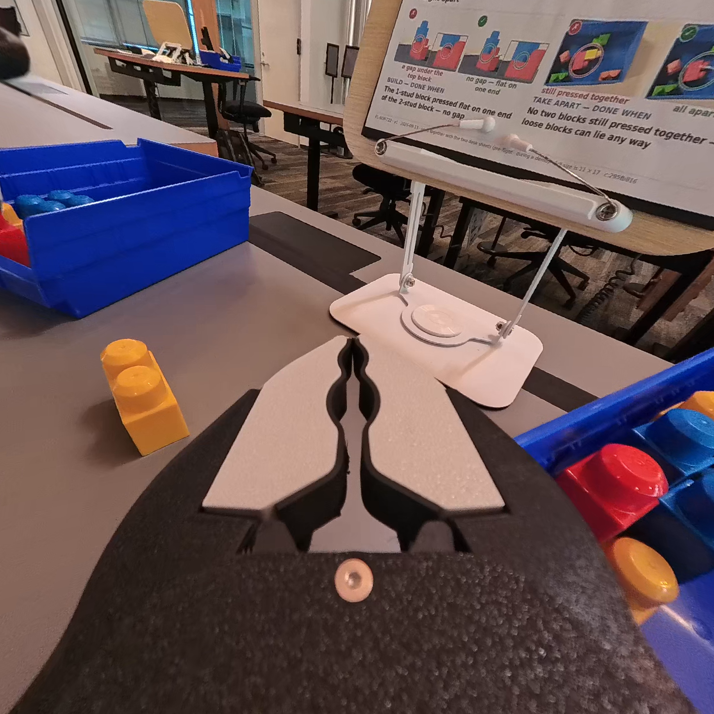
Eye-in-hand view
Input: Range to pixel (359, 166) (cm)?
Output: 217 centimetres or so.
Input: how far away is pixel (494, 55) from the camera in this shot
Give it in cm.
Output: Pixel (494, 55) sits about 24 centimetres away.
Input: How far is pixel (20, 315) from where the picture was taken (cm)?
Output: The camera is 31 centimetres from pixel (20, 315).
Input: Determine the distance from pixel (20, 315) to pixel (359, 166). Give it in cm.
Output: approx 227 centimetres
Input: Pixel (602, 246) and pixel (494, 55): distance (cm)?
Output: Around 136 centimetres.
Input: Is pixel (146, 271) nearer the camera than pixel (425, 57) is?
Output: no
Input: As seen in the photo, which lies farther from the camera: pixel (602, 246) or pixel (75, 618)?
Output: Looks like pixel (602, 246).
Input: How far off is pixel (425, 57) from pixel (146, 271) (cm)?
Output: Roughly 35 centimetres in a straight line.
